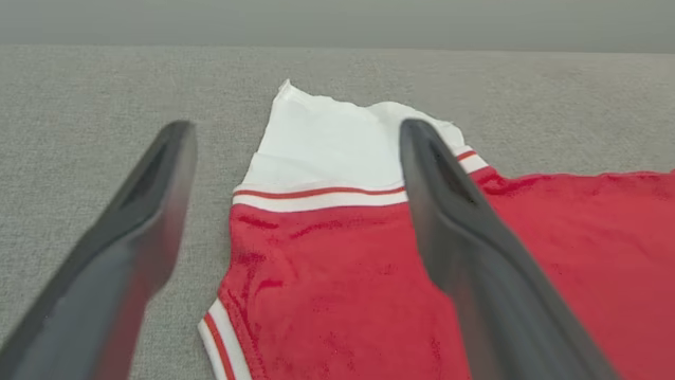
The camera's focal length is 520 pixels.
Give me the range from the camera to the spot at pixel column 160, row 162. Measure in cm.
9 centimetres.
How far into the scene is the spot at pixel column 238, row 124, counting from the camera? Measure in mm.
358 millimetres.
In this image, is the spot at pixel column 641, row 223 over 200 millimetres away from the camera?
Yes.
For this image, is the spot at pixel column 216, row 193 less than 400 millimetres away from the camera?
Yes.
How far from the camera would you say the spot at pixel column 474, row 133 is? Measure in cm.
39 centimetres.
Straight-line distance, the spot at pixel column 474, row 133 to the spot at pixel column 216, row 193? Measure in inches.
8 inches.
